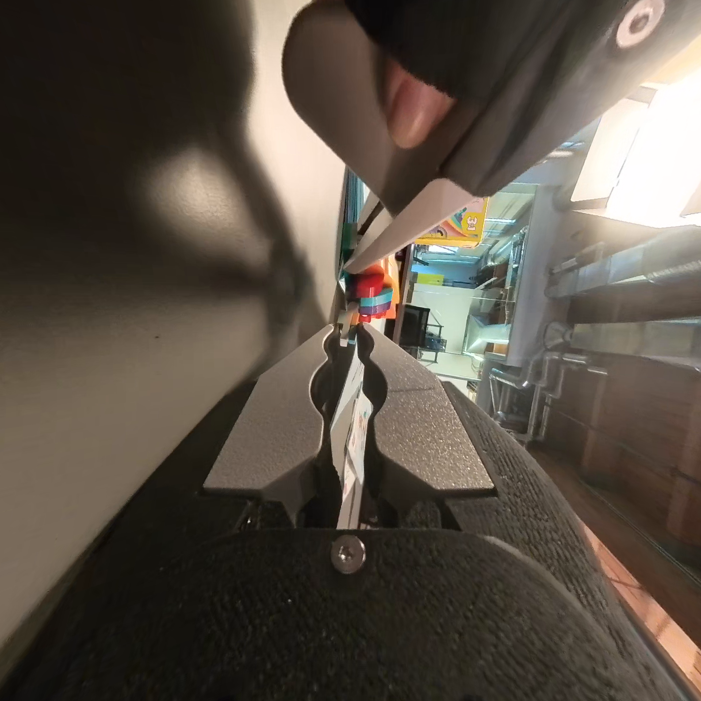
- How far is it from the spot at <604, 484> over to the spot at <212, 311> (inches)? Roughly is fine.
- 193 inches
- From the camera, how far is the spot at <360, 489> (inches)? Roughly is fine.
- 24 inches
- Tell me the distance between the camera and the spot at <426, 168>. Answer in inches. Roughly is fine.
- 3 inches
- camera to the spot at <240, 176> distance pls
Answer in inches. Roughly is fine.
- 3 inches
